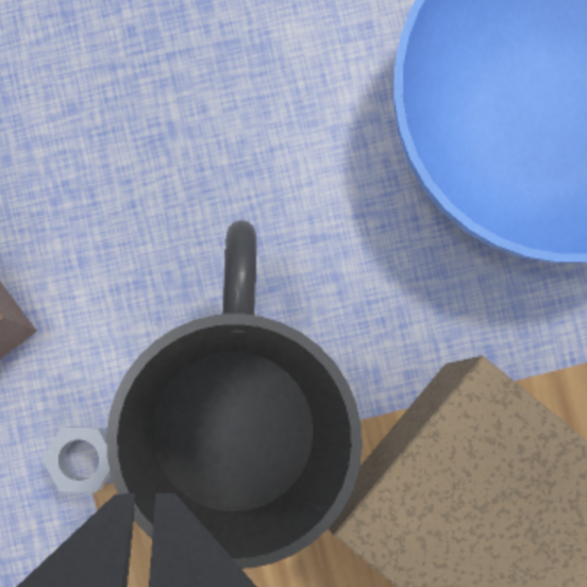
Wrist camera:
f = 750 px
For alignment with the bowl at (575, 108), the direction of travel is right.
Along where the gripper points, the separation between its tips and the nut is 0.136 meters.
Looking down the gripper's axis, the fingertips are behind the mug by 0.146 meters.
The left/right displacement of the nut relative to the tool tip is 0.045 meters left.
